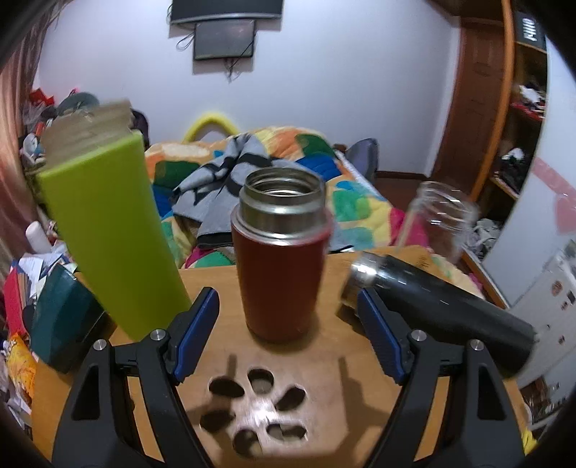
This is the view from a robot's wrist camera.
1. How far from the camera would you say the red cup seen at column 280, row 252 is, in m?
About 0.109 m.
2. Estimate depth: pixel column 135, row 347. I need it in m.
0.061 m or so.
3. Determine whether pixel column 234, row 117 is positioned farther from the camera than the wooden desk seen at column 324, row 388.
Yes.
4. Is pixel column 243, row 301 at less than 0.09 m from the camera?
No.
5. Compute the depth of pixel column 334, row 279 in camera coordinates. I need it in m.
Roughly 0.233 m from the viewpoint.
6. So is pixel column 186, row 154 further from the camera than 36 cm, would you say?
Yes.
